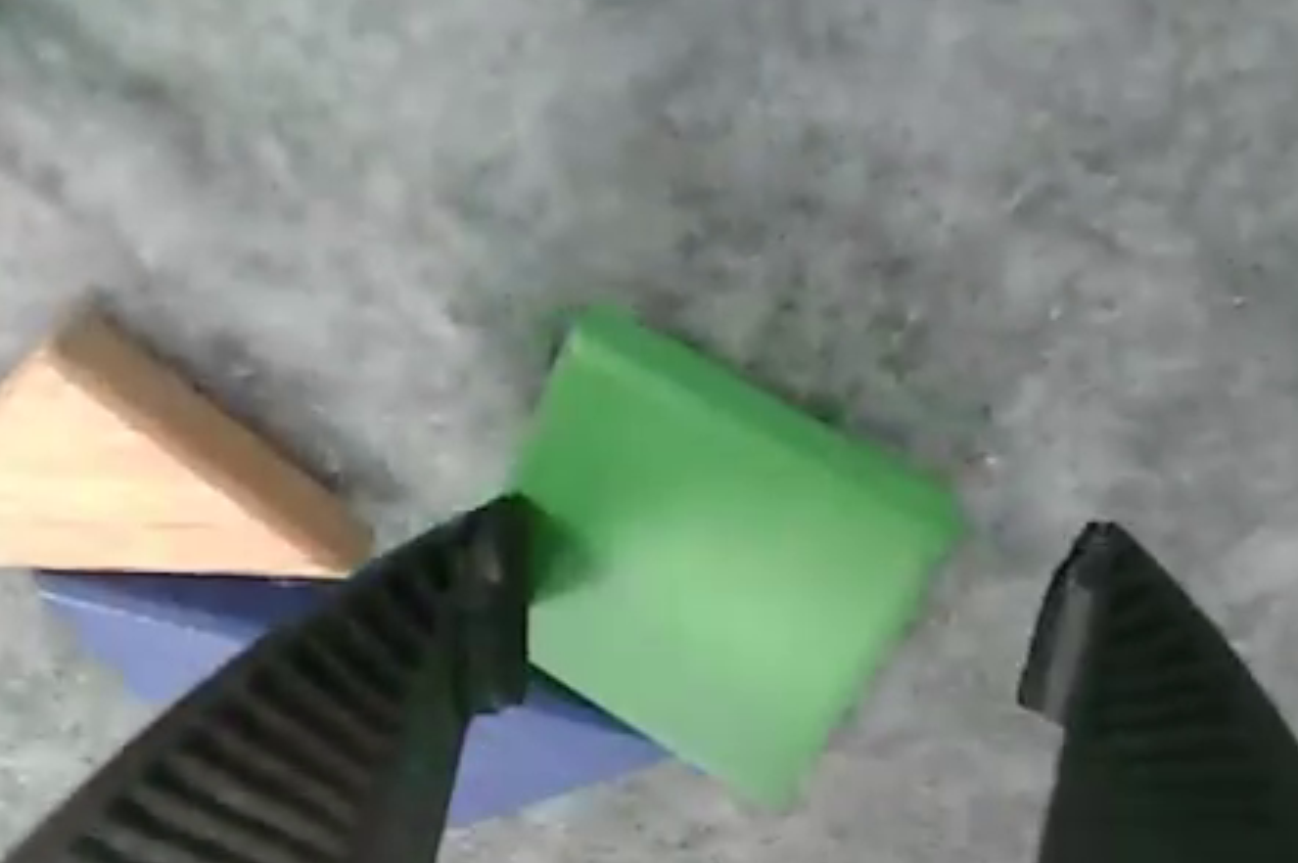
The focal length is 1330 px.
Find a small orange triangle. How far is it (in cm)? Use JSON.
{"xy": [95, 468], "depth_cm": 11.2}
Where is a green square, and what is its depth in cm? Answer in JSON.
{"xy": [741, 556], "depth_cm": 11.0}
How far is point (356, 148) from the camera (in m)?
0.10
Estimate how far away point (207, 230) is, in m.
0.11
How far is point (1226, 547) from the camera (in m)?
0.12
